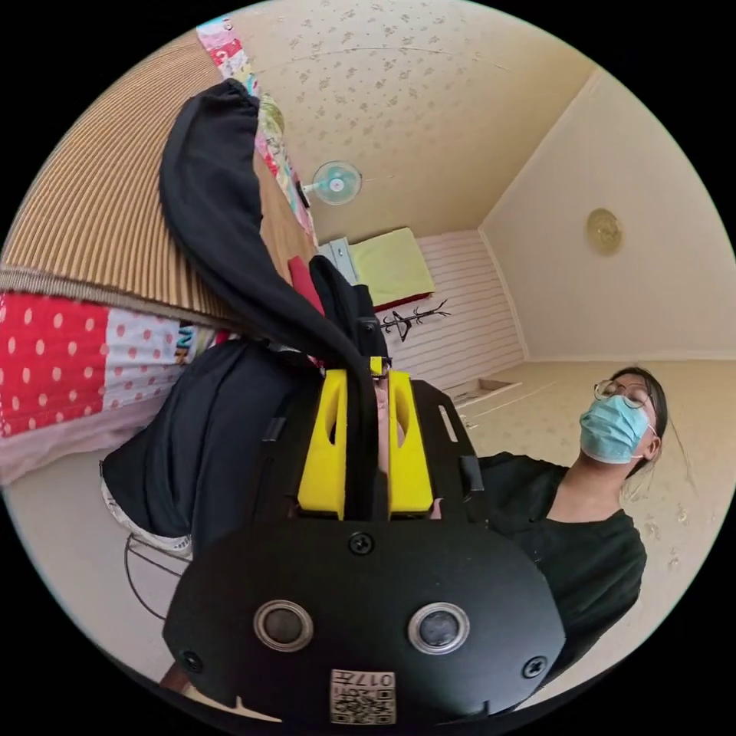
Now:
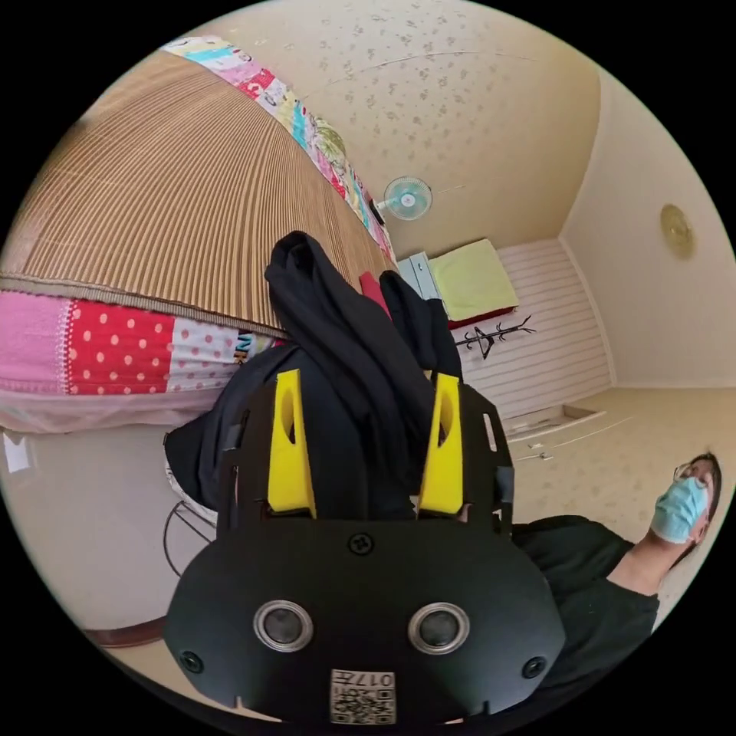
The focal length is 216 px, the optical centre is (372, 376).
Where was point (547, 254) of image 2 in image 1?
[465, 244]
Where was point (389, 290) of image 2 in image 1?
[319, 276]
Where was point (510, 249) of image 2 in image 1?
[429, 238]
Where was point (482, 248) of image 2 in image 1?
[403, 236]
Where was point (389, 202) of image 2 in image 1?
[316, 186]
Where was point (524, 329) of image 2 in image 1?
[440, 312]
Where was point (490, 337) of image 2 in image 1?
[407, 321]
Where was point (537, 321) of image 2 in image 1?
[452, 305]
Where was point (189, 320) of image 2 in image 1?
[125, 312]
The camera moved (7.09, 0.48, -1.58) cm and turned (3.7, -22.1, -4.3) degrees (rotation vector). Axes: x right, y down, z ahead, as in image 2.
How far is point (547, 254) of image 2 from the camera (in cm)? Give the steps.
In image 1: (465, 244)
Lens distortion: too large to triangulate
Estimated depth: about 238.9 cm
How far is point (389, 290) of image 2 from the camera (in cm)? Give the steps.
In image 1: (319, 276)
Lens distortion: too large to triangulate
Estimated depth: about 91.8 cm
